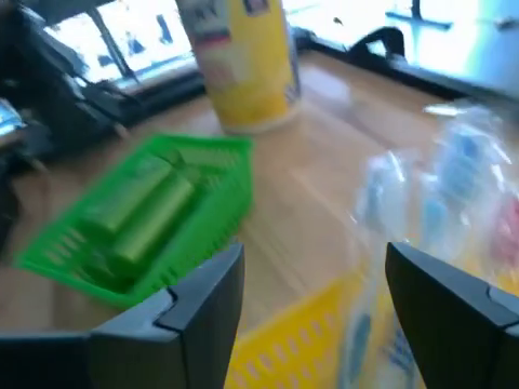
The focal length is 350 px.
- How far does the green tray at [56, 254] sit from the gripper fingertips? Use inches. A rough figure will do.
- Approx. 9 inches
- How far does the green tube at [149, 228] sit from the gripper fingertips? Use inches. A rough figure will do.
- Approx. 7 inches
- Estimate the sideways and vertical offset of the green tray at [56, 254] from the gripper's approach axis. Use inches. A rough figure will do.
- 7 inches to the left; 3 inches down
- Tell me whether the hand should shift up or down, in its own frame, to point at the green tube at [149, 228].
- Down
